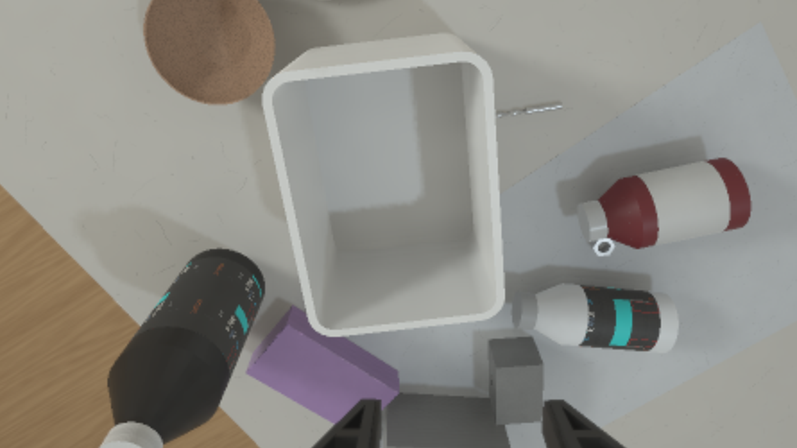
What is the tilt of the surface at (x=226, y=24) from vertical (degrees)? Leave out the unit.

90

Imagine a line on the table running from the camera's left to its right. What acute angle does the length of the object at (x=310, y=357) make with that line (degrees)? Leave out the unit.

38

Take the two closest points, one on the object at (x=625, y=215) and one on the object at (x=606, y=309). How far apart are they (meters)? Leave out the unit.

0.045

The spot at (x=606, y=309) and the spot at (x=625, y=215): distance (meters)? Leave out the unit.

0.084

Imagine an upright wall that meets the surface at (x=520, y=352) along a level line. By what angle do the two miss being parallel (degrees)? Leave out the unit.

0

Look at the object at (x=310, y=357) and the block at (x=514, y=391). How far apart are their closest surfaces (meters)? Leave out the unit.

0.082

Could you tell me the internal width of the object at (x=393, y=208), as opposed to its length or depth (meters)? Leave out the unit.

0.114

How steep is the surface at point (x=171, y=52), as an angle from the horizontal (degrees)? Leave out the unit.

53

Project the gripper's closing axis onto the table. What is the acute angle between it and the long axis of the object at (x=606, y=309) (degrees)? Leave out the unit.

8

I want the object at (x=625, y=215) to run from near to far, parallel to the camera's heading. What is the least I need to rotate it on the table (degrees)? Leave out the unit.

78

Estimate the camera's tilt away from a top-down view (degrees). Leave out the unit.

25

